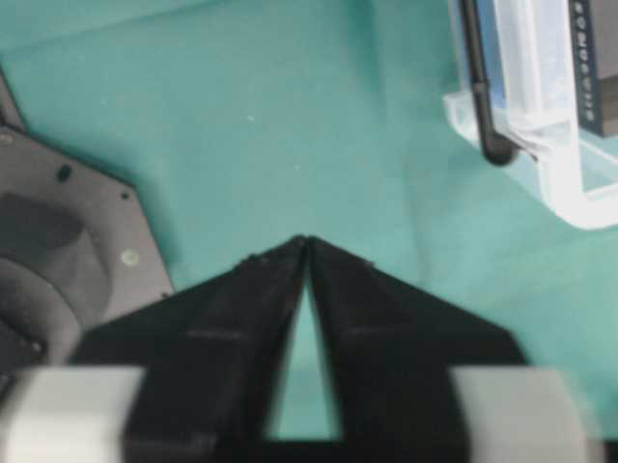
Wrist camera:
From the viewpoint of this photo, the spot at x=242, y=391 is 9 centimeters away.
From the lens, the spot at x=404, y=403 is about 8 centimeters away.
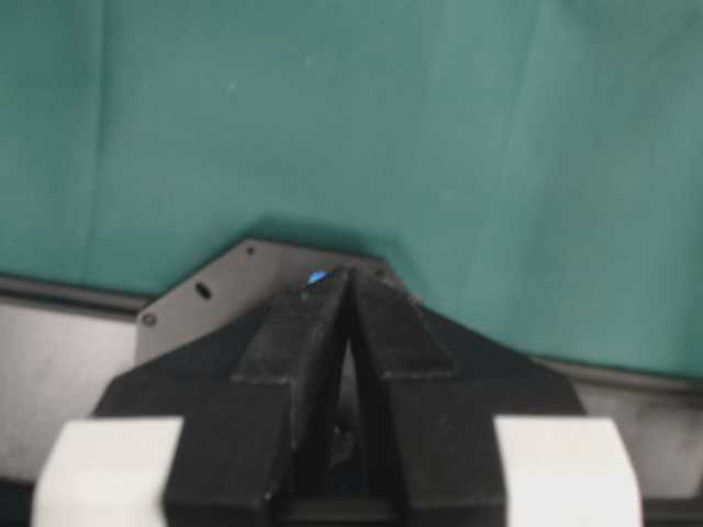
From the viewpoint of this photo, the spot at x=151, y=43 is 41 centimeters away.
From the lens, the spot at x=208, y=163 is about 43 centimeters away.
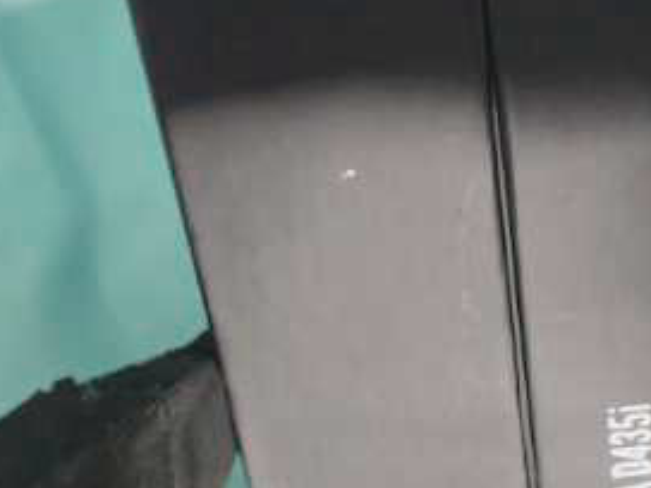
From the viewpoint of this photo, the spot at x=125, y=293 is 52 centimeters away.
From the lens, the spot at x=118, y=216 is about 51 centimeters away.
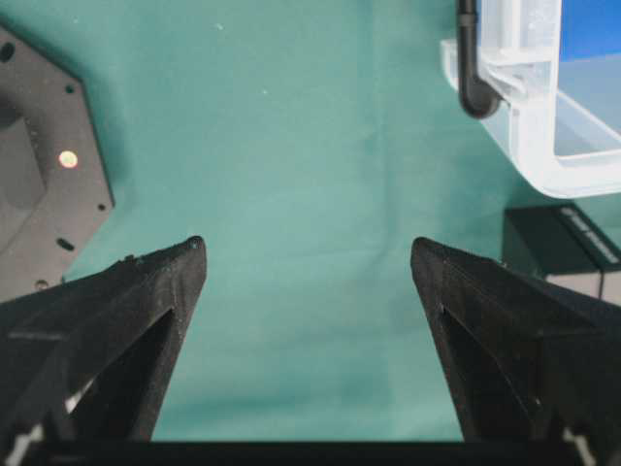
From the viewpoint of this photo, the spot at x=470, y=260 is 14 centimeters away.
From the lens, the spot at x=60, y=137 is about 39 centimeters away.
